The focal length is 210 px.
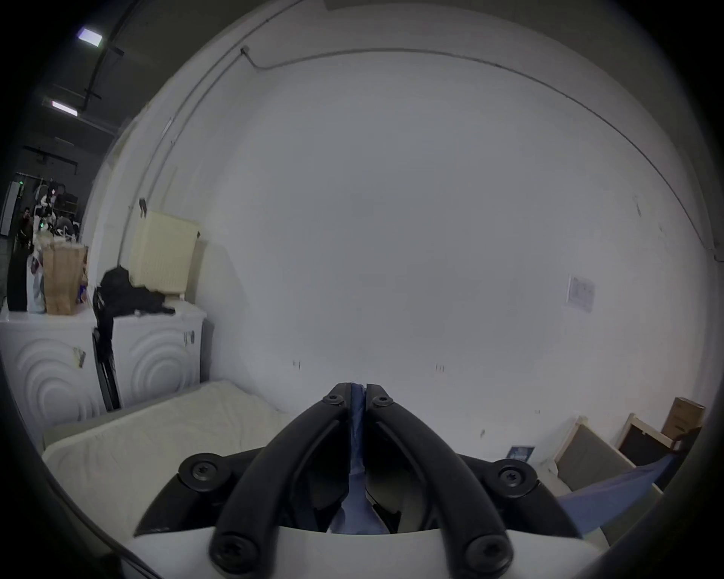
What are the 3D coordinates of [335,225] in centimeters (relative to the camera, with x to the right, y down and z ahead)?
(-12.8, -30.6, 97.3)

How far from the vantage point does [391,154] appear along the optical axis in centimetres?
92.7

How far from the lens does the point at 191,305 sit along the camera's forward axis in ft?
3.275

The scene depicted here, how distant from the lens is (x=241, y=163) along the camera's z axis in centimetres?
114.8

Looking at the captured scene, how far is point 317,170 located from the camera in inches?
39.76

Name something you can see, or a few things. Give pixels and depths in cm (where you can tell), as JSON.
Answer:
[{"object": "white wall", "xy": [392, 236], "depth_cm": 91.5}, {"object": "blue shirt", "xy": [357, 463]}]

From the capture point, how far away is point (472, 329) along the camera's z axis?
0.827m

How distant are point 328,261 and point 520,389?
1100 millimetres

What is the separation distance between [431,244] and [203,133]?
206.3cm

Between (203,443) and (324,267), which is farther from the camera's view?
(324,267)

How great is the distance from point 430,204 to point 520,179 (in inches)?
20.56

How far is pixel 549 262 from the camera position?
748 millimetres

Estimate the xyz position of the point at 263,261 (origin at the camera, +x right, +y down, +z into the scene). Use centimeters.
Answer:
(-52.6, -15.7, 105.5)

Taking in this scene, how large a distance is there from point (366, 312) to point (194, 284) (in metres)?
1.202

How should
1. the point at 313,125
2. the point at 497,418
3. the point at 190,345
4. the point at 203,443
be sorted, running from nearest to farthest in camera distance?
1. the point at 203,443
2. the point at 497,418
3. the point at 190,345
4. the point at 313,125

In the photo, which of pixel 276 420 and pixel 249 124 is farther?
pixel 249 124

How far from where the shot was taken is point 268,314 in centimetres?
103.3

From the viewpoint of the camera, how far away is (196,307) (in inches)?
40.82
